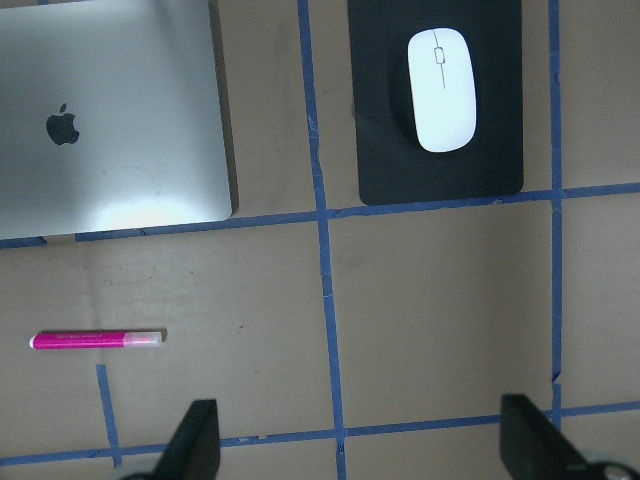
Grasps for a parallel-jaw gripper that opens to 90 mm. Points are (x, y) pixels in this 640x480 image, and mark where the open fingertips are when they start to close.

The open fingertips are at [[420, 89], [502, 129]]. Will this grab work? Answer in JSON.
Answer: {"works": false, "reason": "finger_hits_object"}

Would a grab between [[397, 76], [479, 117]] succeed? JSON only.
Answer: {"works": true}

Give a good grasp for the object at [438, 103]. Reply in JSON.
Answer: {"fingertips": [[398, 99], [479, 85]]}

